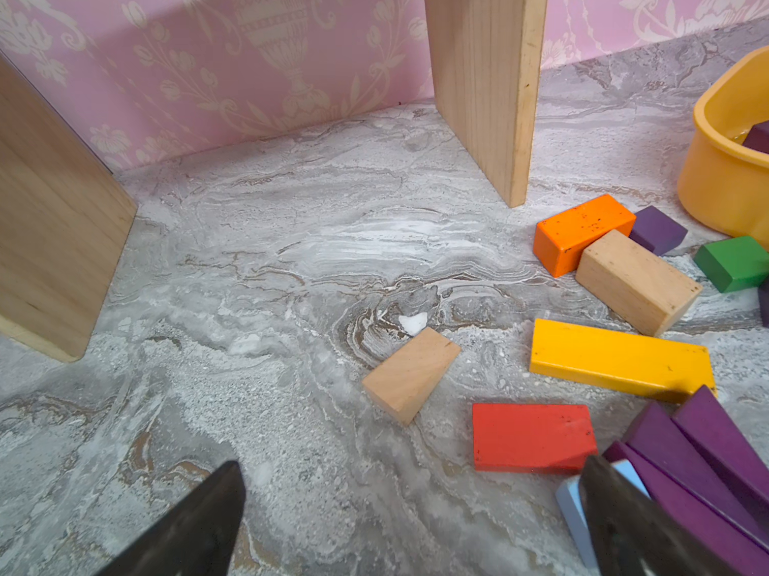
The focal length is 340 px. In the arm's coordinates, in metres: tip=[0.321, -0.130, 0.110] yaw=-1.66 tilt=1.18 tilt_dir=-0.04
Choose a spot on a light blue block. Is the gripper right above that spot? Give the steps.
Light blue block: pixel (567, 495)
Where the gripper would land: (440, 524)
Gap right in the picture ≈ 0.059 m
Gap up in the picture ≈ 0.006 m
Picture right, in the arm's axes = (cos(yaw), sin(yaw)) = (cos(-1.66), sin(-1.66)) = (-0.089, -0.996)
Picture up, in the arm's axes = (-sin(yaw), cos(yaw)) = (0.996, -0.089)
Move = gap right * picture right + gap up * picture up = 0.059 * (-0.089, -0.996) + 0.006 * (0.996, -0.089) = (0.001, -0.059) m
Target = tip + move = (0.321, -0.130) + (0.001, -0.059) = (0.322, -0.189) m
Length of the move = sqrt(0.001^2 + (-0.059)^2) = 0.059 m
Lined up (within 0.02 m)? 0.059 >= 0.02, so no
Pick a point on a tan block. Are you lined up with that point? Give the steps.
Tan block: pixel (645, 290)
Where the gripper would land: (440, 524)
Gap right in the picture ≈ 0.127 m
Gap up in the picture ≈ 0.100 m
Picture right, in the arm's axes = (cos(yaw), sin(yaw)) = (cos(-1.66), sin(-1.66)) = (-0.089, -0.996)
Picture up, in the arm's axes = (-sin(yaw), cos(yaw)) = (0.996, -0.089)
Move = gap right * picture right + gap up * picture up = 0.127 * (-0.089, -0.996) + 0.100 * (0.996, -0.089) = (0.088, -0.135) m
Target = tip + move = (0.321, -0.130) + (0.088, -0.135) = (0.409, -0.265) m
Length of the move = sqrt(0.088^2 + (-0.135)^2) = 0.161 m
Lined up (within 0.02 m)? 0.161 >= 0.02, so no
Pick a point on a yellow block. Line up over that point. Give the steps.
Yellow block: pixel (635, 364)
Where the gripper would land: (440, 524)
Gap right in the picture ≈ 0.113 m
Gap up in the picture ≈ 0.065 m
Picture right, in the arm's axes = (cos(yaw), sin(yaw)) = (cos(-1.66), sin(-1.66)) = (-0.089, -0.996)
Picture up, in the arm's axes = (-sin(yaw), cos(yaw)) = (0.996, -0.089)
Move = gap right * picture right + gap up * picture up = 0.113 * (-0.089, -0.996) + 0.065 * (0.996, -0.089) = (0.055, -0.118) m
Target = tip + move = (0.321, -0.130) + (0.055, -0.118) = (0.376, -0.248) m
Length of the move = sqrt(0.055^2 + (-0.118)^2) = 0.130 m
Lined up already (within 0.02 m)? 0.130 >= 0.02, so no
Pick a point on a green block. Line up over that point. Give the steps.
Green block: pixel (733, 262)
Where the gripper would land: (440, 524)
Gap right in the picture ≈ 0.193 m
Gap up in the picture ≈ 0.123 m
Picture right, in the arm's axes = (cos(yaw), sin(yaw)) = (cos(-1.66), sin(-1.66)) = (-0.089, -0.996)
Picture up, in the arm's axes = (-sin(yaw), cos(yaw)) = (0.996, -0.089)
Move = gap right * picture right + gap up * picture up = 0.193 * (-0.089, -0.996) + 0.123 * (0.996, -0.089) = (0.105, -0.203) m
Target = tip + move = (0.321, -0.130) + (0.105, -0.203) = (0.426, -0.333) m
Length of the move = sqrt(0.105^2 + (-0.203)^2) = 0.229 m
Lined up already (within 0.02 m)? 0.229 >= 0.02, so no
